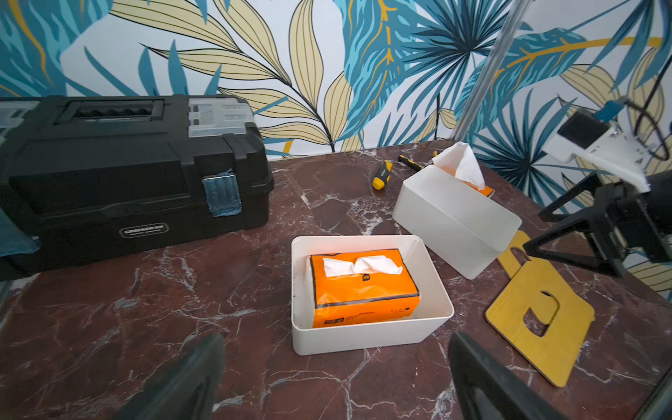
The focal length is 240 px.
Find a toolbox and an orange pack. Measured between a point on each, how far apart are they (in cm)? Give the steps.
Toolbox: at (127, 175), depth ≈ 30.7 cm
Orange pack: at (376, 296), depth ≈ 32.0 cm
Gap in the image plane ≈ 36.2 cm
Depth gap = 32.0 - 30.7 = 1.3 cm
Distance = sqrt(gap in the image plane^2 + depth gap^2) = sqrt(36.2^2 + 1.3^2) = 36.2 cm
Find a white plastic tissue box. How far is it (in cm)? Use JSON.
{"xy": [428, 213], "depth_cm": 46.8}
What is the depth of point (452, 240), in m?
0.452
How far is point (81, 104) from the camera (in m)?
0.357
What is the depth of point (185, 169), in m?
0.327
